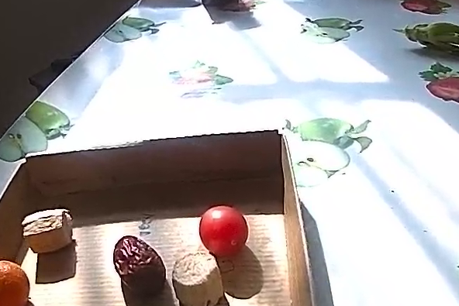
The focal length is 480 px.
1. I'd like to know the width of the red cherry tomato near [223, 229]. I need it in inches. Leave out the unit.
1.2
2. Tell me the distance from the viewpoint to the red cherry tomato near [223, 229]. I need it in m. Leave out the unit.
0.280
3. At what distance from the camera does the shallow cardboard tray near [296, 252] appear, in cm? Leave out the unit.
26.3
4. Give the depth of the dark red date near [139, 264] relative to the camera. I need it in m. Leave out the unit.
0.262
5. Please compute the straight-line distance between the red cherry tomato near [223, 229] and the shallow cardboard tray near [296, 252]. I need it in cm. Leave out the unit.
4.6
